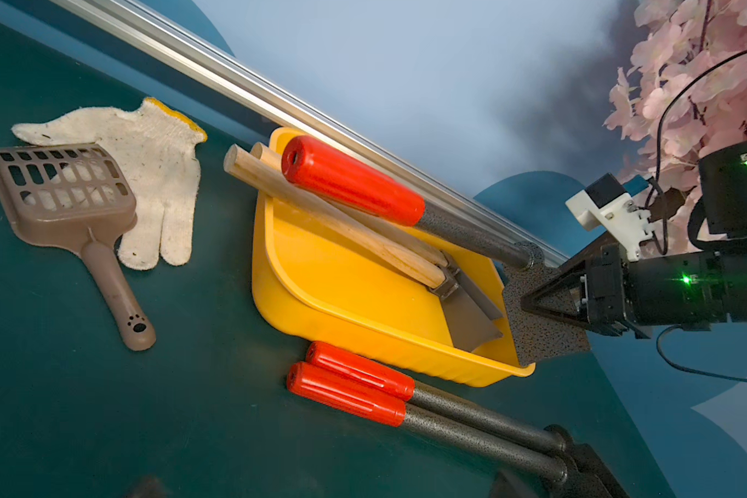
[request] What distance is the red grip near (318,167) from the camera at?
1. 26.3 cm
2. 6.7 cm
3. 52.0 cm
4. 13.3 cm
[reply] 1
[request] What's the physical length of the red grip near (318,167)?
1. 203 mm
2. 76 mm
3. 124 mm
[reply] 3
